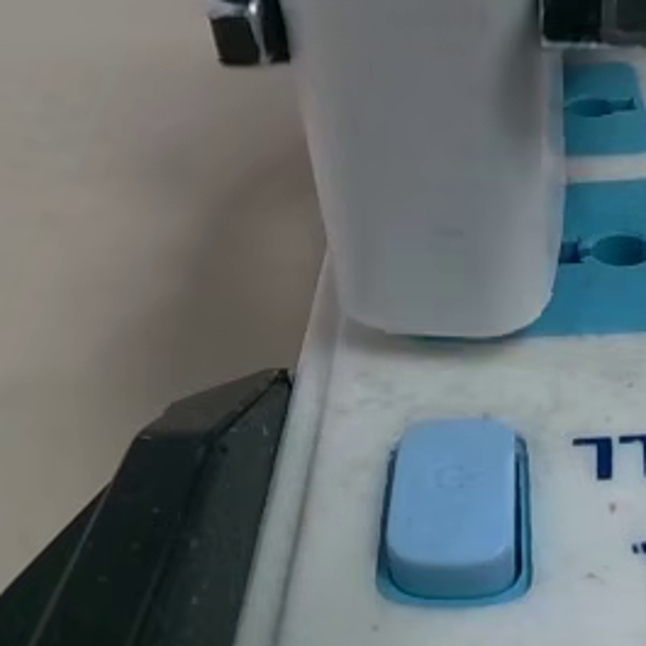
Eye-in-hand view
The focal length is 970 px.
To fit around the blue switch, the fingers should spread 0.5 in.
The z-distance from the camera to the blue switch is 3.1 in.
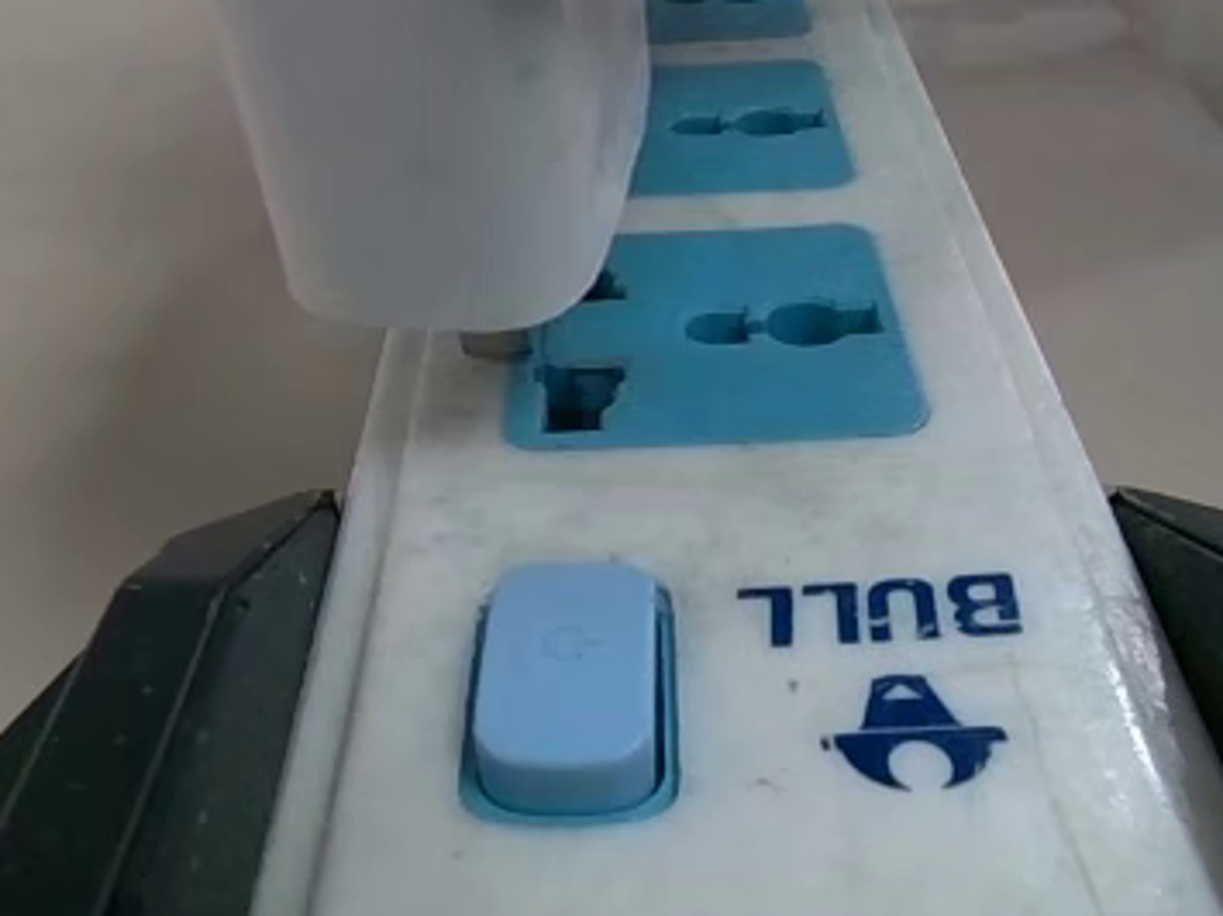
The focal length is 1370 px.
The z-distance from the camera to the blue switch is 3.1 in.
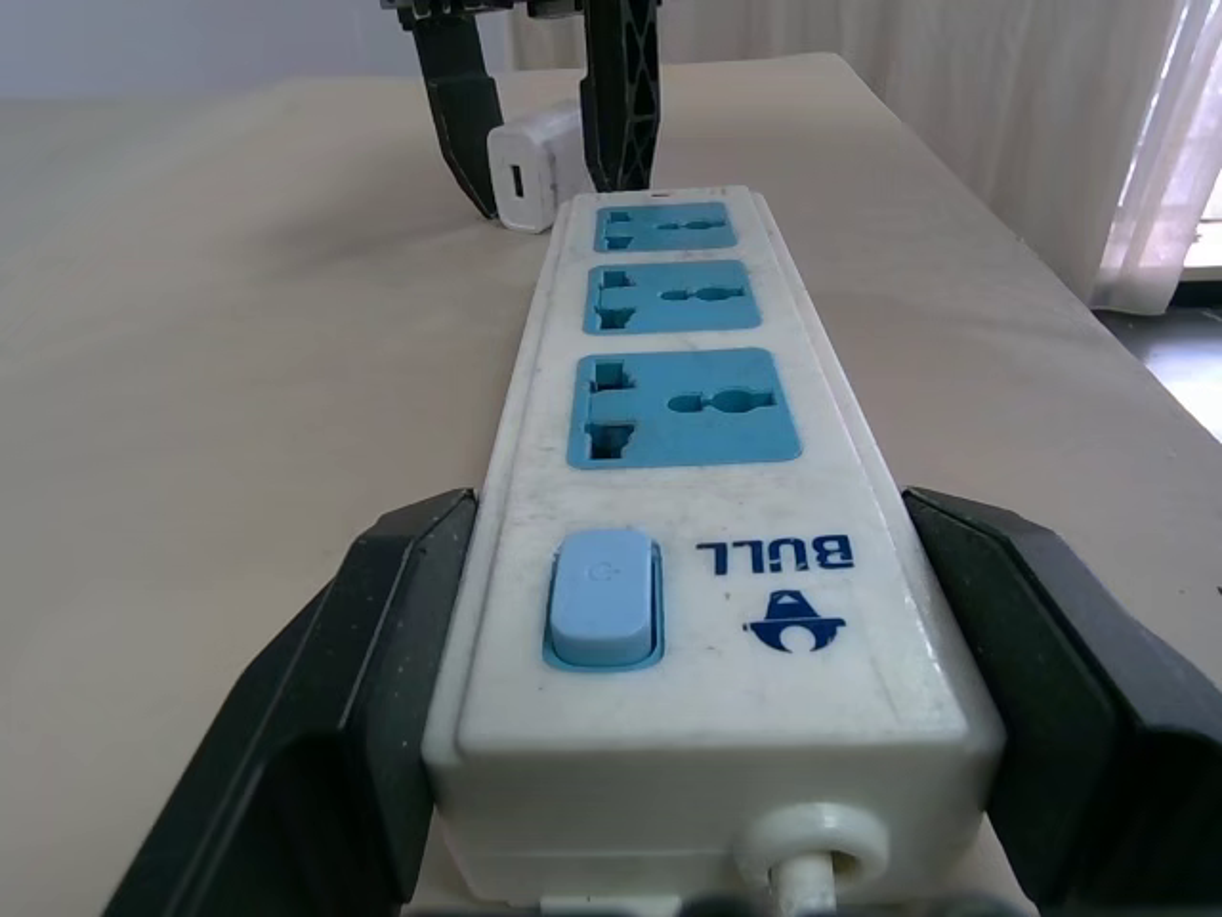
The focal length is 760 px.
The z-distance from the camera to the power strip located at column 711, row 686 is 2.8 in.
